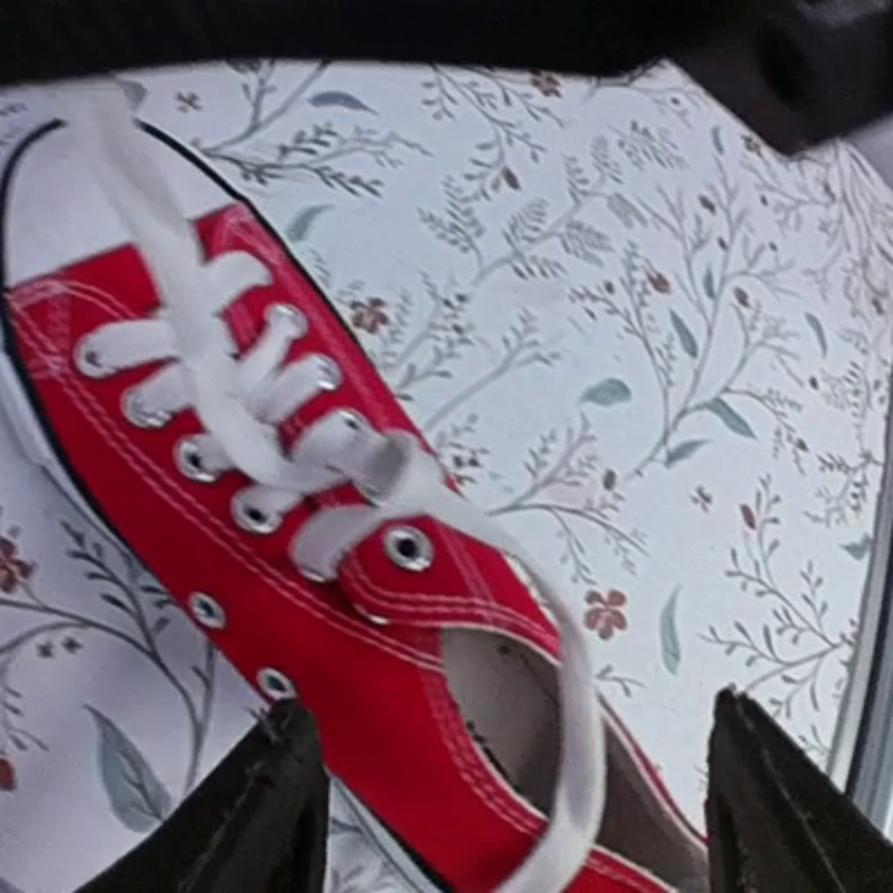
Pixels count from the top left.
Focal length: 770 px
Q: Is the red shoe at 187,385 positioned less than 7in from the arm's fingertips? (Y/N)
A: Y
